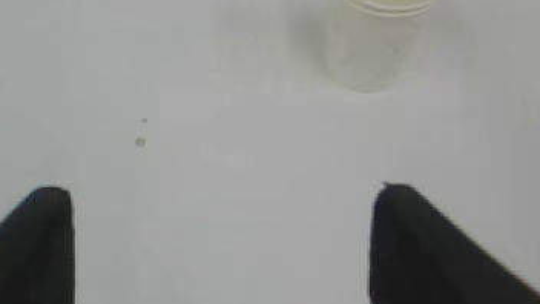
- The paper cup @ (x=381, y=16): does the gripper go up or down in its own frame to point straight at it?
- down
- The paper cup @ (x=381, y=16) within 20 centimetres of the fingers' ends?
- no
